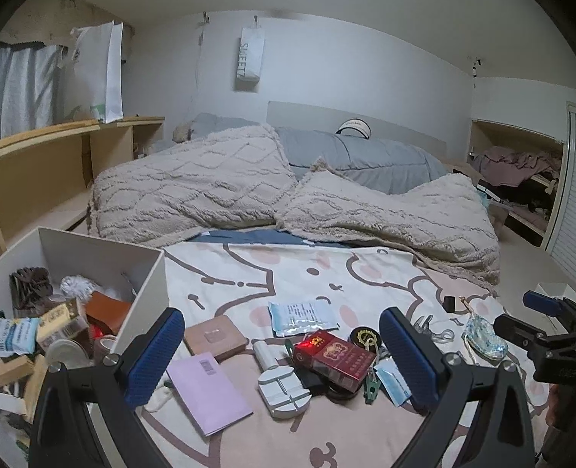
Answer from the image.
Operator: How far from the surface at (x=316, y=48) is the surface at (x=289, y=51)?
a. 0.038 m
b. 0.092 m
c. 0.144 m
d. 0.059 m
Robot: c. 0.144 m
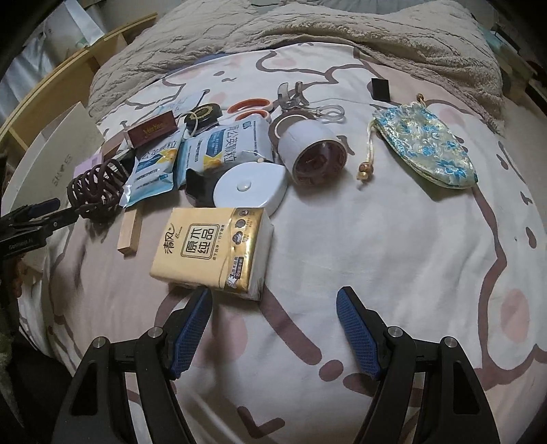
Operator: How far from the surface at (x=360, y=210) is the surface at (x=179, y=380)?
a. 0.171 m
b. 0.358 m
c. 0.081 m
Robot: a. 0.171 m
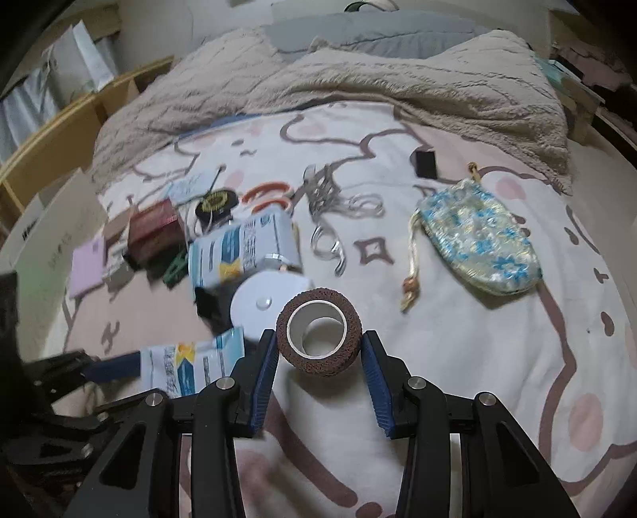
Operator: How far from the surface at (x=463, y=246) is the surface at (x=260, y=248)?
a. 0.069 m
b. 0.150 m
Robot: b. 0.150 m
